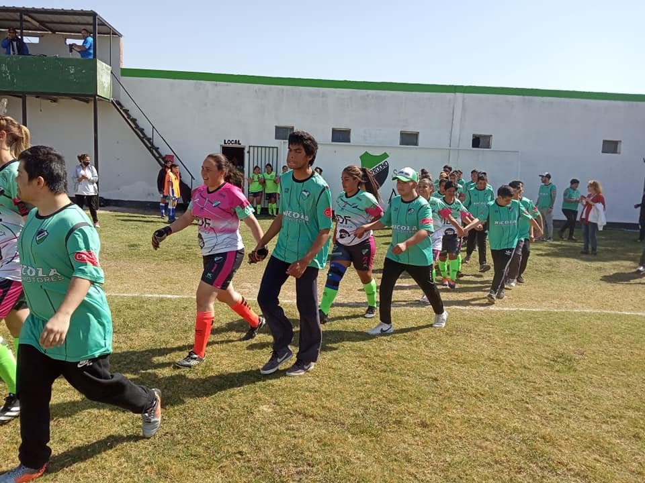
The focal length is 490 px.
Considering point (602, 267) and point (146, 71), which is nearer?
point (602, 267)

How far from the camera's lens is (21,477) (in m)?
2.72

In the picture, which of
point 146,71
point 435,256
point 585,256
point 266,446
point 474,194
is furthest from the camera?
point 146,71

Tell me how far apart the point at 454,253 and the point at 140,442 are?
671 centimetres

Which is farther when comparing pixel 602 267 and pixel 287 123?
pixel 287 123

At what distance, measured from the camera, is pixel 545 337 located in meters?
5.78

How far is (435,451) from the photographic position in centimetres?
323

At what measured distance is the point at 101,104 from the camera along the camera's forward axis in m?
19.3

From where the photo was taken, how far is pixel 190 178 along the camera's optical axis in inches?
773

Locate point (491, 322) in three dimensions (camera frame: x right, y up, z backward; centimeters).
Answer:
(220, -106, -636)

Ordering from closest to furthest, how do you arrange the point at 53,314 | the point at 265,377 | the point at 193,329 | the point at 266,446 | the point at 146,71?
the point at 53,314
the point at 266,446
the point at 265,377
the point at 193,329
the point at 146,71

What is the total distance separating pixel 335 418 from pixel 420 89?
18.3 meters

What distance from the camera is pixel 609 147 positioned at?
2053cm

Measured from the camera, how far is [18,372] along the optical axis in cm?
271

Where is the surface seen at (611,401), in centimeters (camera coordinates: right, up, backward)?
(242, -134, -409)

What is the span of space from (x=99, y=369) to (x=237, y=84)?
18.1 meters

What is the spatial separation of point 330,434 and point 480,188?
8.36 metres

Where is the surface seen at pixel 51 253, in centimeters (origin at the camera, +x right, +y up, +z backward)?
(-142, -6, -256)

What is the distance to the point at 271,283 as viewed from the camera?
434cm

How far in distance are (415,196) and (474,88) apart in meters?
16.2

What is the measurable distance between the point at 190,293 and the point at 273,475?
4697 millimetres

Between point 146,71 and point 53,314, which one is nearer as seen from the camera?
point 53,314

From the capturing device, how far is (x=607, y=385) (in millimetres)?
4422
